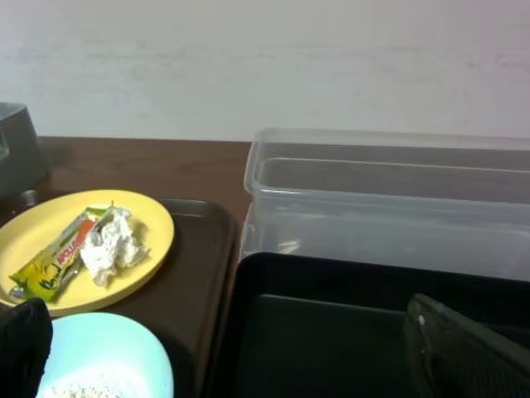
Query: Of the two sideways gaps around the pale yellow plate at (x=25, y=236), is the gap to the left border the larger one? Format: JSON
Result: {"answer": "no"}
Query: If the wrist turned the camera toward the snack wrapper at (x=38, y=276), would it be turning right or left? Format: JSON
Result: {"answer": "left"}
